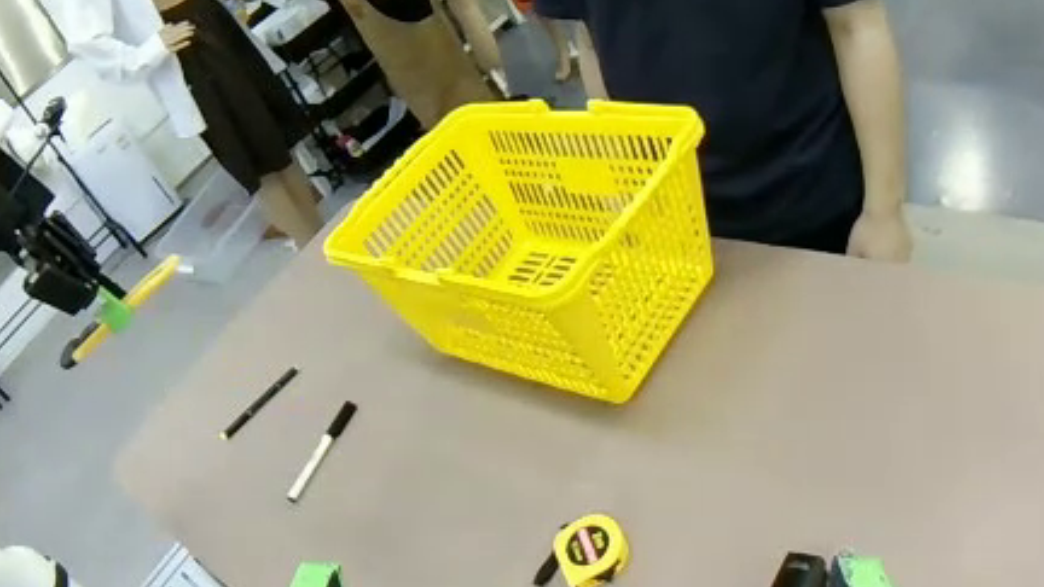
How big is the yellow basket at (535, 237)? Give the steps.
Physical size ≈ 37.0 cm
Opposite edges: (385, 175), (708, 275)
Size in the image = √((708 - 385)² + (275 - 175)²) = 338 px
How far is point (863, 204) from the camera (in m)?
1.053
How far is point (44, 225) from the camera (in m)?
0.602
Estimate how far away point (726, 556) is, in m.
0.672
